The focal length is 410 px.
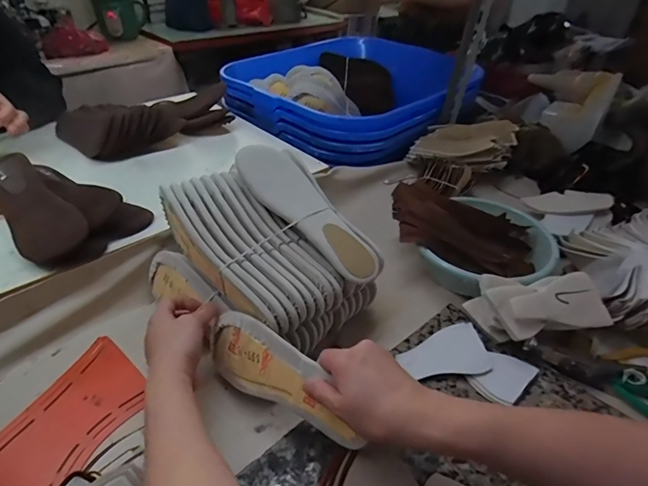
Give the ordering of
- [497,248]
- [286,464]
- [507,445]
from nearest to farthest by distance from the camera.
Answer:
[507,445]
[286,464]
[497,248]

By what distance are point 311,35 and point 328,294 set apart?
6.026ft

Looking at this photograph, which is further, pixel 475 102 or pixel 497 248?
pixel 475 102

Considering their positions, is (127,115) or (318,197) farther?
(127,115)

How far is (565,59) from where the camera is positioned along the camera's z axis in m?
1.149

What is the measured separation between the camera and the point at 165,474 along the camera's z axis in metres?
0.281

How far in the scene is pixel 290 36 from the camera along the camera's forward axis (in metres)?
1.943

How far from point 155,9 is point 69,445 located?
1.879 metres

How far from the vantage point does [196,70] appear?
5.443 ft

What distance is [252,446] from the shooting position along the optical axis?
17.08 inches

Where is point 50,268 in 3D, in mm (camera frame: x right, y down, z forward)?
(-340, 32, 505)

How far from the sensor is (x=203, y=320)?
1.468ft

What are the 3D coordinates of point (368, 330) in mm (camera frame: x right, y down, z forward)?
(63, 123, 571)

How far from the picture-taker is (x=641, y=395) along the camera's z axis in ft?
1.601

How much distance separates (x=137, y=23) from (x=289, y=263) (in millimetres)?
1623

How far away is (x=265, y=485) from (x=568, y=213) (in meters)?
0.668

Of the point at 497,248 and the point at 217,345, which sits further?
the point at 497,248

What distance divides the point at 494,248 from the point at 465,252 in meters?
0.043

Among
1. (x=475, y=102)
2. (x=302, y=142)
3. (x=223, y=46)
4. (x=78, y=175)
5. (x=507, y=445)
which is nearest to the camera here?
(x=507, y=445)

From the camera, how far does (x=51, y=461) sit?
0.416 m

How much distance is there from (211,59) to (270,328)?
1.545 metres

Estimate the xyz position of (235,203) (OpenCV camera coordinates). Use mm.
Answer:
(-111, -49, 508)

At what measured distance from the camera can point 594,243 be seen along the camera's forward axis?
1.972 feet
